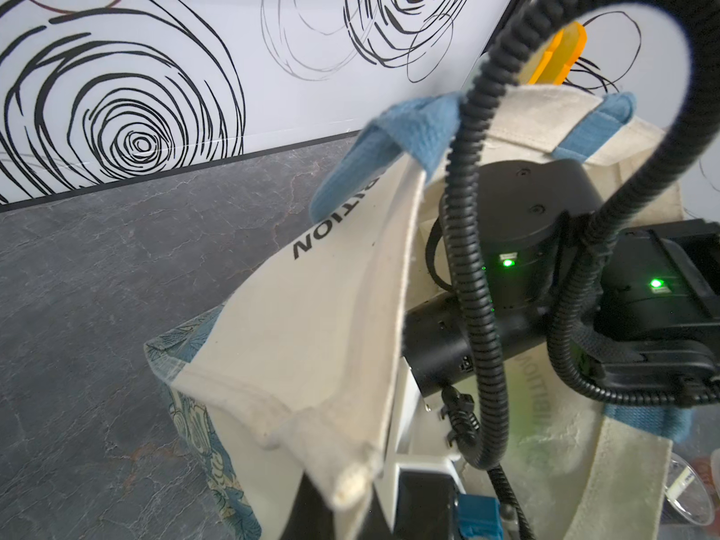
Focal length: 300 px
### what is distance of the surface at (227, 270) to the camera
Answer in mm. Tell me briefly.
About 341 mm from the camera.

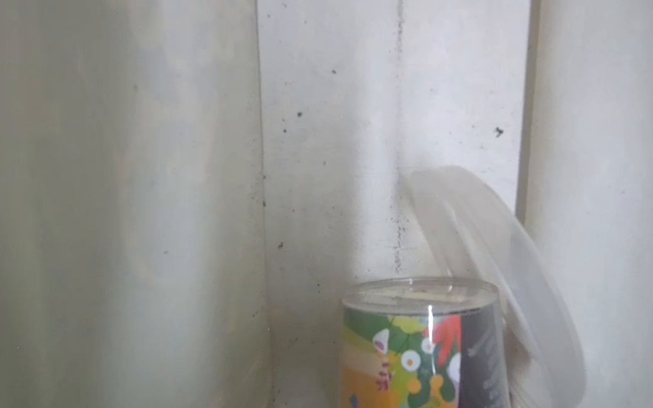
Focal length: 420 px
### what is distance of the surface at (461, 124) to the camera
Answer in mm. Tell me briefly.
About 153 mm from the camera.

